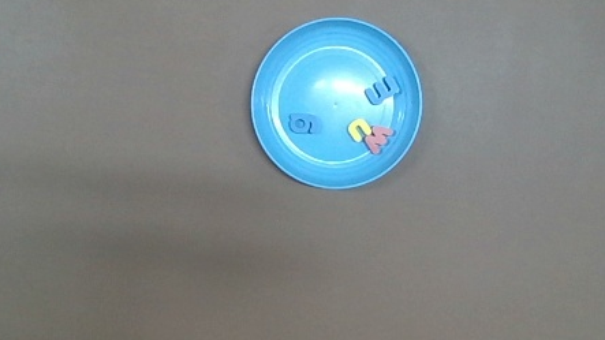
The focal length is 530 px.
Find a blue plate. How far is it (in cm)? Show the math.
Pixel: (338, 86)
Opposite edges: (251, 103), (421, 103)
Size in pixels = 421 - 251 = 170 px
Actual size: about 19.7 cm
Depth = focal length * actual size / size in pixels = 530 * 19.7 / 170 = 61.4 cm
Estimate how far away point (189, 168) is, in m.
0.647
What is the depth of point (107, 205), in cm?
65.5
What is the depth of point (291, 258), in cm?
65.3
